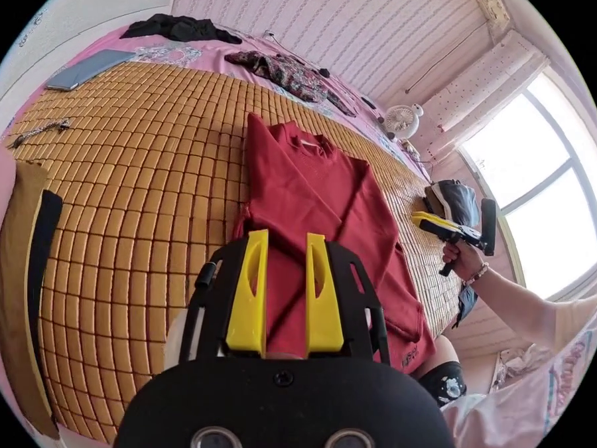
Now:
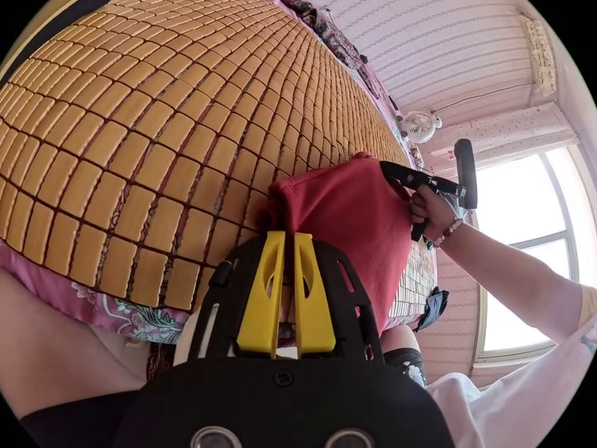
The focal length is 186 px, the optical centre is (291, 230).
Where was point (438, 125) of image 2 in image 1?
[420, 113]
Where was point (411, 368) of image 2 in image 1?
[448, 381]
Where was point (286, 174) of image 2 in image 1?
hidden
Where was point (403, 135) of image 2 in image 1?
[391, 137]
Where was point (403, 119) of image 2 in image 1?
[384, 119]
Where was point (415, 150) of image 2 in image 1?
[407, 144]
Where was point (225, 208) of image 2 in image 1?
hidden
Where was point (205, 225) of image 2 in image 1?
hidden
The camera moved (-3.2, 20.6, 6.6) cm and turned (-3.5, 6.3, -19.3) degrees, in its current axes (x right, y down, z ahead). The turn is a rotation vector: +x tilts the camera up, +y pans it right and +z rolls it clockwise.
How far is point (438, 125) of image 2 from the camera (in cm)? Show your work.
Match in image 1: (420, 113)
Lens distortion: too large to triangulate
Depth by eye ≈ 95.9 cm
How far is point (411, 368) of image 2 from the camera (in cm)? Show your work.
Match in image 1: (448, 381)
Lens distortion: too large to triangulate
Depth by eye ≈ 33.3 cm
